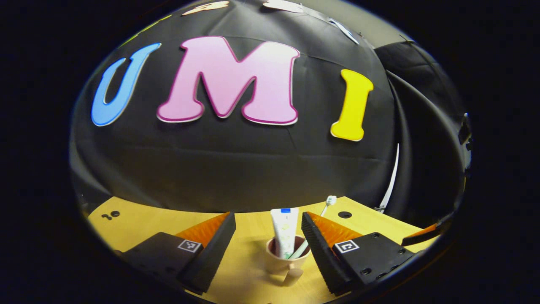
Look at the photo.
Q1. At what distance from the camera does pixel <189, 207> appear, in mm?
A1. About 339 millimeters

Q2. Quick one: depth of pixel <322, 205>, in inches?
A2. About 17.6 inches

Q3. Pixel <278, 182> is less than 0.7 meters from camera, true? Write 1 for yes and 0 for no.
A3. 1

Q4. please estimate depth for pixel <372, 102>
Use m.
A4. About 0.410 meters

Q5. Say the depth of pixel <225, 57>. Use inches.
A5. About 9.6 inches

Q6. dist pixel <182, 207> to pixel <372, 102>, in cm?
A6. About 84.1 centimeters

